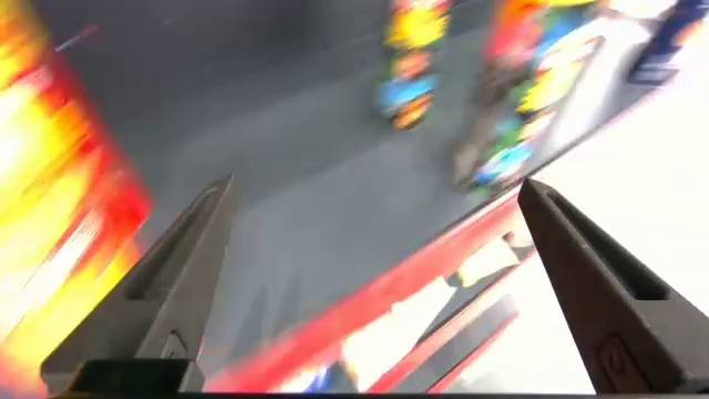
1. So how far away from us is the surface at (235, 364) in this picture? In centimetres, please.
Relative to the camera, the surface at (235, 364) sits at a depth of 27.2 centimetres.
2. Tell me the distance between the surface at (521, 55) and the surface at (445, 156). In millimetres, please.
The vector from the surface at (521, 55) to the surface at (445, 156) has a length of 157 millimetres.
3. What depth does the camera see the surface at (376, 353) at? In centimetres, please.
From where the picture was taken, the surface at (376, 353) is about 67.1 centimetres away.
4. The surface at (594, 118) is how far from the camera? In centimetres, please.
The camera sees the surface at (594, 118) at a depth of 48.0 centimetres.
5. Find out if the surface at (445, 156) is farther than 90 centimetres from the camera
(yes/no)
No
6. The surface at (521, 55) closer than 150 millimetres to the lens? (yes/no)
No
